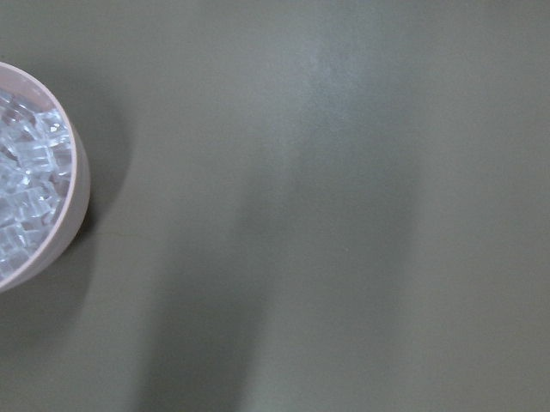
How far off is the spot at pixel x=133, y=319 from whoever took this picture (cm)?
Close to 38 centimetres.
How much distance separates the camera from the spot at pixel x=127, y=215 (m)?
It's about 0.40 metres away.
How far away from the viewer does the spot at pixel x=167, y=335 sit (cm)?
Roughly 37 centimetres.
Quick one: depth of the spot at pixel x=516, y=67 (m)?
The spot at pixel x=516, y=67 sits about 0.43 metres away.
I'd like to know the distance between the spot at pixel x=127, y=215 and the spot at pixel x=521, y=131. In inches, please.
16 inches
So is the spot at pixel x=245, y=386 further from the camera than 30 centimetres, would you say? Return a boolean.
True
